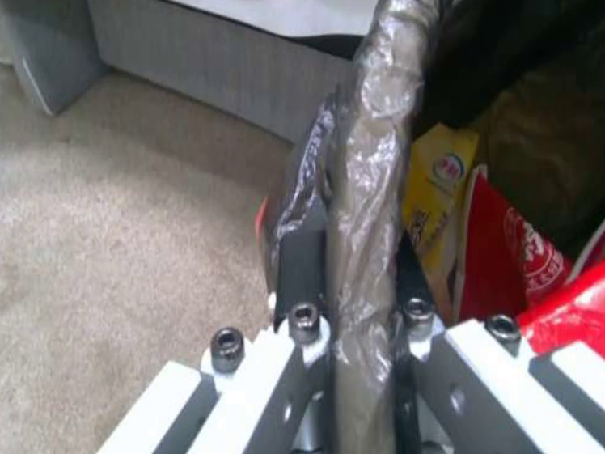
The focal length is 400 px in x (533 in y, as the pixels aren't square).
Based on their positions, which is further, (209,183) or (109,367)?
(209,183)

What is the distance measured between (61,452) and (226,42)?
46.9cm

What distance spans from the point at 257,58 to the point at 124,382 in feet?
1.296

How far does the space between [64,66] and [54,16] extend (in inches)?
2.54

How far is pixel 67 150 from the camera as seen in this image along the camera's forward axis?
25.38 inches

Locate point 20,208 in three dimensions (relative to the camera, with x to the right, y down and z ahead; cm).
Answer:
(-41.7, -2.1, 57.8)

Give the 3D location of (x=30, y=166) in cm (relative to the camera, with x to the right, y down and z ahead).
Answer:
(-43.4, -7.3, 62.1)

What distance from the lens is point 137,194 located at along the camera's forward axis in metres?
0.609

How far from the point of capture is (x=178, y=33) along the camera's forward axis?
0.648 m

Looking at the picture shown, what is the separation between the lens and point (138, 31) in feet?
2.207

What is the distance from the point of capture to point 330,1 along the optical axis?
1.268 ft

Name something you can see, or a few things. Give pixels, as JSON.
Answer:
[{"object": "yellow wrapper", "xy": [437, 196]}]

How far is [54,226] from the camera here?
56.8 centimetres

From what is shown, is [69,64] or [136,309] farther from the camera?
[69,64]

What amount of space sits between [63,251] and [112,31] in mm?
322

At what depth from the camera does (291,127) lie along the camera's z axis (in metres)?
0.663

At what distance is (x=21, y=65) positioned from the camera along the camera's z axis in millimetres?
628
